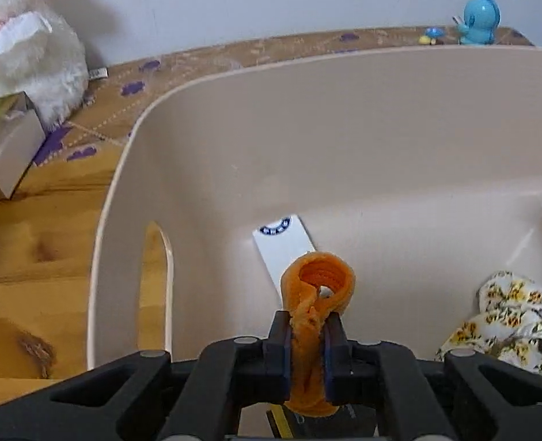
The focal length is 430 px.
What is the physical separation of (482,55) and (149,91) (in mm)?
353

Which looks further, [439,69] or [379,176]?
[379,176]

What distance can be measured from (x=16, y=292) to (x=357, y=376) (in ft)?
0.94

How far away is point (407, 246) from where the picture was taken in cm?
26.7

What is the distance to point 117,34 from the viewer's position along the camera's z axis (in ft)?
1.61

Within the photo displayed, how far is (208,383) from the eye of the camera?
0.08 meters

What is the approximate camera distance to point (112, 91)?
18.41 inches

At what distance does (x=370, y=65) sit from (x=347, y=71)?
0.043 ft

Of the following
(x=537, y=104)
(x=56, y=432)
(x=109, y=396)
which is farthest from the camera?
(x=537, y=104)

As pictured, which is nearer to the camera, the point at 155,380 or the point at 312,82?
the point at 155,380

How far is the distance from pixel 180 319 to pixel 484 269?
0.608 ft

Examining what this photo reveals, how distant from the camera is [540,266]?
0.24m

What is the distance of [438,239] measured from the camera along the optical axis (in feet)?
0.88

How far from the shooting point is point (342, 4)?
0.49 meters

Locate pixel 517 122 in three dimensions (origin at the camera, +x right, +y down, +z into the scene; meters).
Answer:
(0.163, -0.066, 0.247)

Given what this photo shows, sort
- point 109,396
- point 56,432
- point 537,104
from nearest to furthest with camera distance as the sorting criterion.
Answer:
point 56,432 < point 109,396 < point 537,104

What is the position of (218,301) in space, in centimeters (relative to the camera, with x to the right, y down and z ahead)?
(-3.1, 4.7, 24.8)

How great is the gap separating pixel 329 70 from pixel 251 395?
0.17 metres

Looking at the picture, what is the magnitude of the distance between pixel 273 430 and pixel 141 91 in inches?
15.28

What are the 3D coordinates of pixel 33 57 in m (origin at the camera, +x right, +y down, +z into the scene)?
(-0.252, -0.167, 0.376)

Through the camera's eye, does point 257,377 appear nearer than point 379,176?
Yes

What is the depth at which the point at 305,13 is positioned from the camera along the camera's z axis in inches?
19.59

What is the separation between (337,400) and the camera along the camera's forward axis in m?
0.10
